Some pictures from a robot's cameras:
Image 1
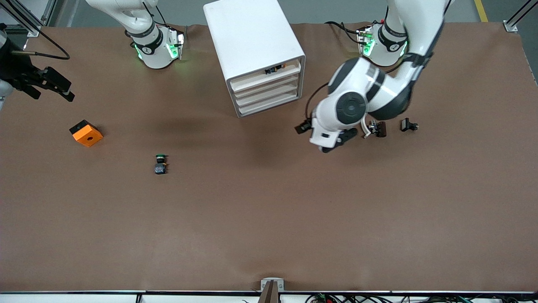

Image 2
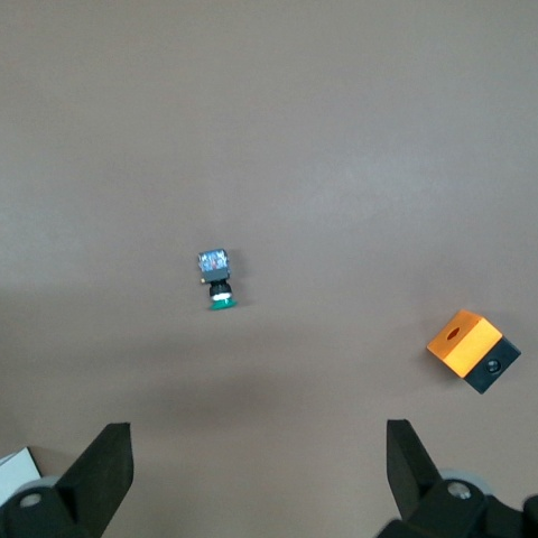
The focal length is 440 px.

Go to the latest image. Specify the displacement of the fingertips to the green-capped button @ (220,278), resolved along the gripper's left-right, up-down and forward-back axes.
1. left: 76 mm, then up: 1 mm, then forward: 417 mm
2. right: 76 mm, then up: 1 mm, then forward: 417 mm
1
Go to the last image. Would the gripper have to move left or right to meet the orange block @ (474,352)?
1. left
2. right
2
